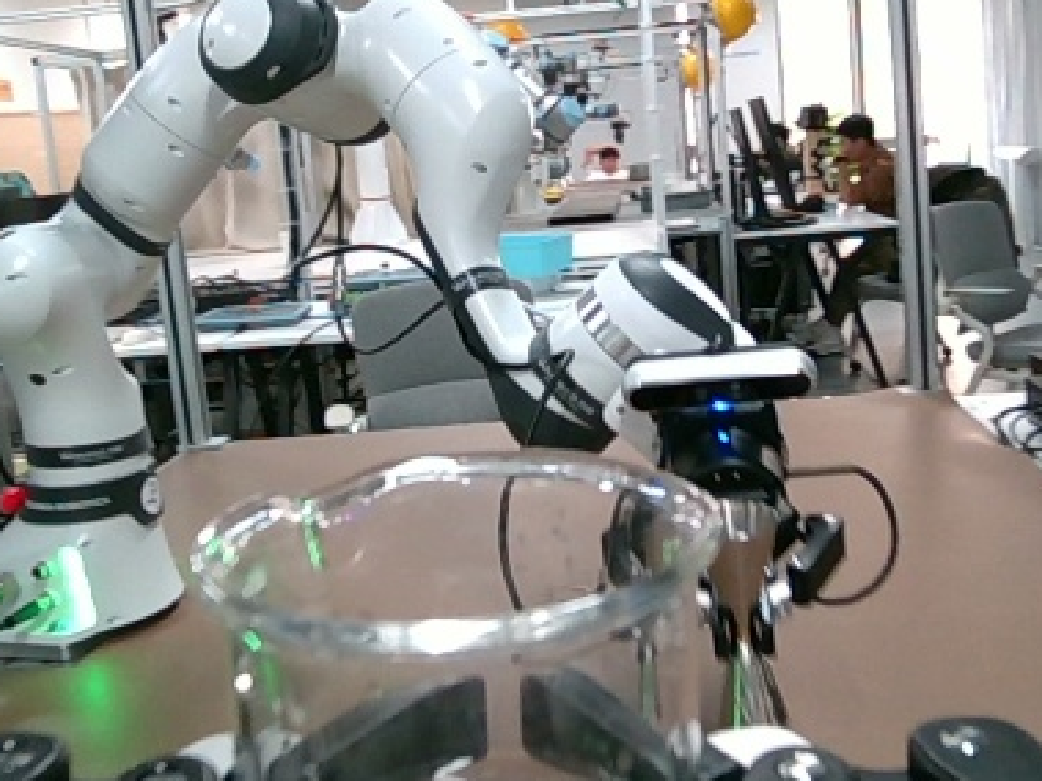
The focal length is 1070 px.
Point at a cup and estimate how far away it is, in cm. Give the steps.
Location: (474, 647)
Endpoints: (237, 693), (696, 693)
Size in pixels = 696 − 237 = 459 px
Actual size ≈ 4.4 cm
Distance = focal length × actual size ÷ size in pixels = 1070 × 4.4 ÷ 459 = 10.3 cm
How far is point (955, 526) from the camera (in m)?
1.118
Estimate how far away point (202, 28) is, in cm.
86.3
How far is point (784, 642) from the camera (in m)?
0.906
